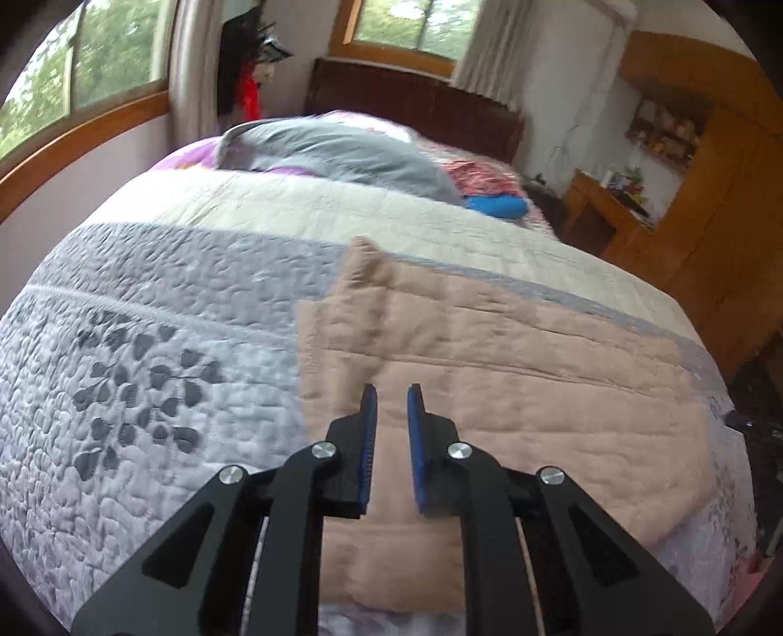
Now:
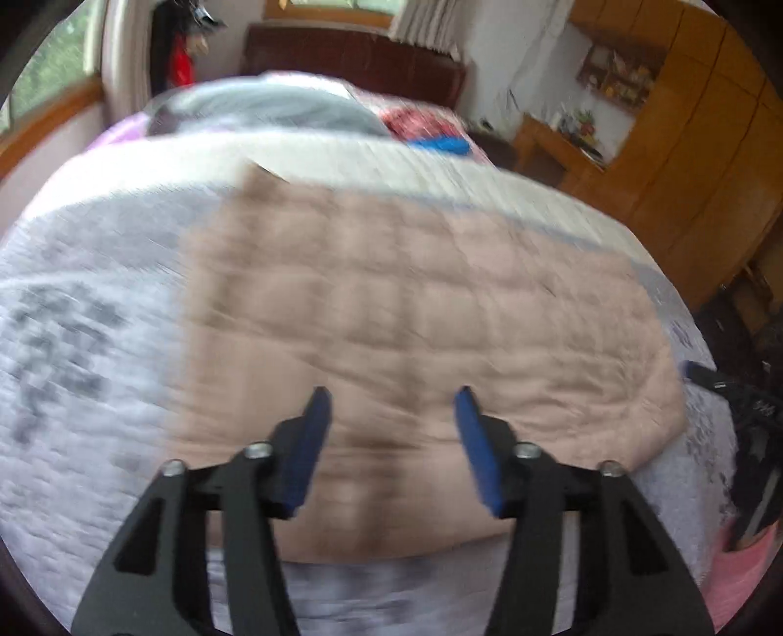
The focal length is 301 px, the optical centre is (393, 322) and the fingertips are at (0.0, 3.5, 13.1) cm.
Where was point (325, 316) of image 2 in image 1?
[446, 406]
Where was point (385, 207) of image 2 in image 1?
[483, 292]
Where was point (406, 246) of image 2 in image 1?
[506, 337]
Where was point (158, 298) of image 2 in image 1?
[261, 360]
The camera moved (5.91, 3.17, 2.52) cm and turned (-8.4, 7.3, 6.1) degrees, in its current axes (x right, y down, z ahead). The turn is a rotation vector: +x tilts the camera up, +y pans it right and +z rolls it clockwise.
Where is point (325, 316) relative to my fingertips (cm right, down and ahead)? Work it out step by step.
Match in image 1: (446, 406)
Lens distortion: small
Without the rotation = (446, 406) rotated by (8.4, -7.3, -6.1) degrees = (412, 355)
Shift in x = 412 - 325 = 87 px
Pixels from centre = 412 - 393 = 19 px
Depth = (focal length * move right - pixels from centre * move ahead) / shift = (301 * 5.91 - 19 * 2.52) / 87 = (1778.91 - 47.88) / 87 = 1731.03 / 87 = 19.9 cm
Right of the camera = (x - centre x) * depth / focal length = (325 - 393) * 19.9 / 301 = -4.5 cm
Down from the camera = (y - centre y) * depth / focal length = (316 - 322) * 19.9 / 301 = -0.4 cm
From the fingertips = (right, down, depth) - fingertips = (-4.5, -0.4, 19.9) - (0.0, 3.5, 13.1) = (-4.5, -3.9, 6.8) cm
Between the fingers? no
